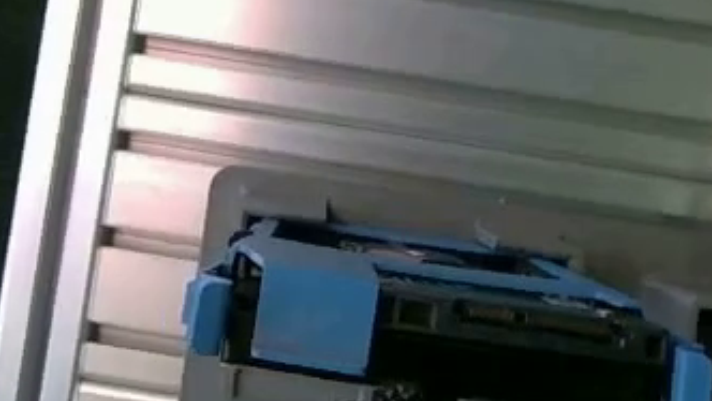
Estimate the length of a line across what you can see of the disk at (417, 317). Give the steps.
Real size ≈ 11.4 cm
Edges: (189, 283), (711, 361)
Size in the image = √((711 − 189)² + (361 − 283)²) = 528 px
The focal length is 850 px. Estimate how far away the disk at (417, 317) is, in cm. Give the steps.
Distance from the camera = focal length × real size ÷ size in the image = 850 × 11.4 ÷ 528 = 18.4 cm
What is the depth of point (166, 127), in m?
0.35
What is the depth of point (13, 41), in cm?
116.9
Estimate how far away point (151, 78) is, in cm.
34.8
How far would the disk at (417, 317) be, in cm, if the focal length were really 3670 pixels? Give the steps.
Distance from the camera = focal length × real size ÷ size in the image = 3670 × 11.4 ÷ 528 = 79.2 cm
